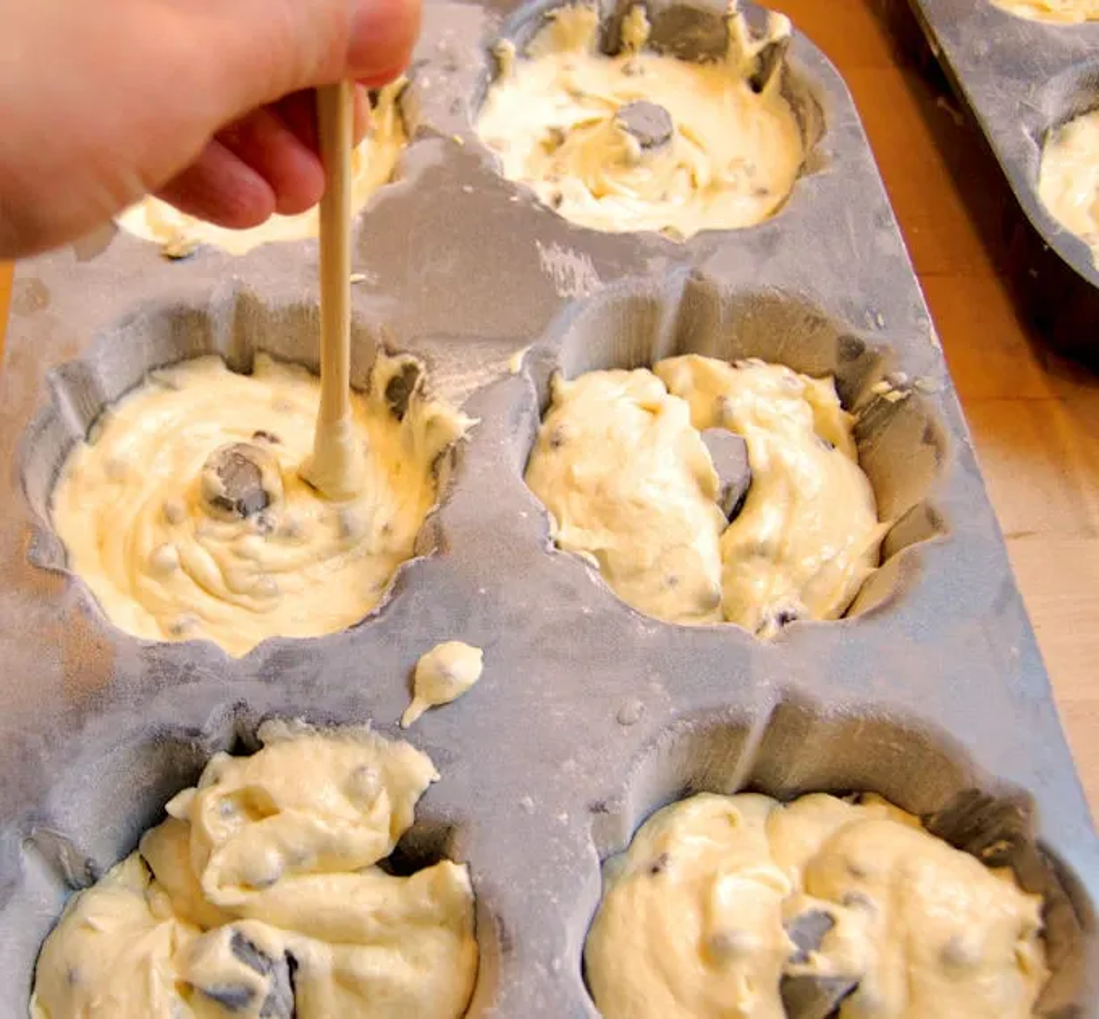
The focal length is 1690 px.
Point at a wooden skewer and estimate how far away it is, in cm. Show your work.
Position in the image: (336, 302)
Endpoints: (333, 496), (336, 86)
Span in pixels = sqrt((336 - 333)**2 + (496 - 86)**2) = 410 px
True span ~ 8.5 cm
Distance from the camera = focal length * true span / span in pixels = 1690 * 8.5 / 410 = 35.0 cm
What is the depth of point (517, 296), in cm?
41.0
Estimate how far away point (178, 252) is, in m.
0.41
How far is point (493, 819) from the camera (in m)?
0.34
